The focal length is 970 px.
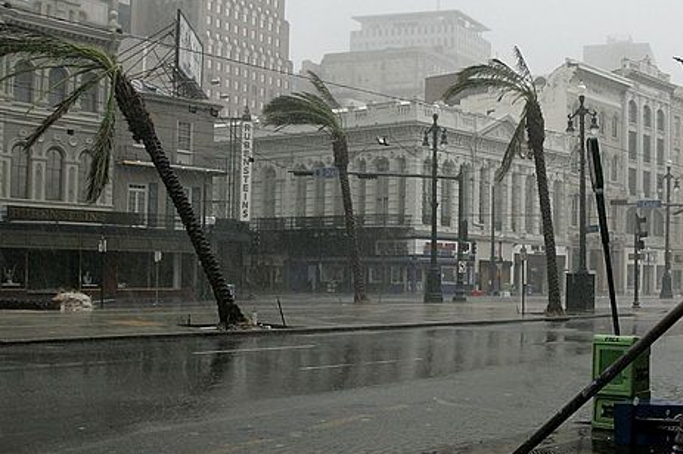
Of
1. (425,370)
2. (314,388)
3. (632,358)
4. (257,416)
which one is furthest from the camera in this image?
(425,370)

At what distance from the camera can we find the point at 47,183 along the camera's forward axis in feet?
169

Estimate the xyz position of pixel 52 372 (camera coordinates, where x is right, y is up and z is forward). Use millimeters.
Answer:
(-4289, -2199, 15555)

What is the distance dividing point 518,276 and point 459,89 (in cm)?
4005

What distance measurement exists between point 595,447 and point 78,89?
67.0ft

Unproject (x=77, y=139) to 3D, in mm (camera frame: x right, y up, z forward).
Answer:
(-13121, 4434, 52093)

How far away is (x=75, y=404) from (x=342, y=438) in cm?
401

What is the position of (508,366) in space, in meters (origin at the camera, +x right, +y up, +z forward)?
(2.88, -2.42, 16.62)

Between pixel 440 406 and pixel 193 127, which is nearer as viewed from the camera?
pixel 440 406

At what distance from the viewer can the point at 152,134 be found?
26872mm

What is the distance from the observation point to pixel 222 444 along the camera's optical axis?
9.03 metres

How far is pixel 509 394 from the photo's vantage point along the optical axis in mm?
12653

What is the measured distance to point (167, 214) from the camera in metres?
55.8

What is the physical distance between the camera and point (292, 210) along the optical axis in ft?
243

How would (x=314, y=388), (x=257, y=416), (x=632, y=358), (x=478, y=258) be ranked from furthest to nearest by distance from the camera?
(x=478, y=258) > (x=314, y=388) > (x=257, y=416) > (x=632, y=358)

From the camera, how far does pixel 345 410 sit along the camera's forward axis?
1119 centimetres

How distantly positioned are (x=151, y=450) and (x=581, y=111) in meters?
31.3

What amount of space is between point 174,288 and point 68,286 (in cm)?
578

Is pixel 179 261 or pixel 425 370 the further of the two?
pixel 179 261

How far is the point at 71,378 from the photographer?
581 inches

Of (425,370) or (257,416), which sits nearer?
(257,416)

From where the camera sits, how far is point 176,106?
5685 cm

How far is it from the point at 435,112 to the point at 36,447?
5298 centimetres
